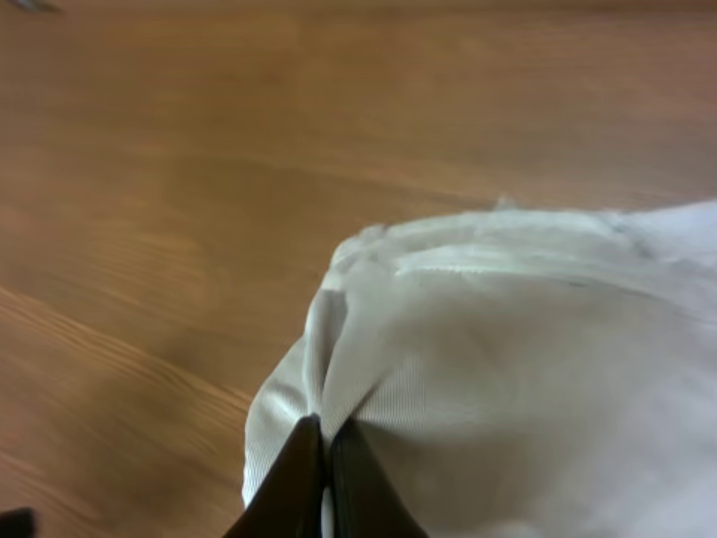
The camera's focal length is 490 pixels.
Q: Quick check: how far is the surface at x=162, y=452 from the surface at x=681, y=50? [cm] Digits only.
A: 54.0
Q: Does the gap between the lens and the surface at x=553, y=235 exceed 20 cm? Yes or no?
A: Yes
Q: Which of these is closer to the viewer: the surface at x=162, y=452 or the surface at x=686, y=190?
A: surface at x=686, y=190
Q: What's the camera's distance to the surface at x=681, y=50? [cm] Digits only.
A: 35.8
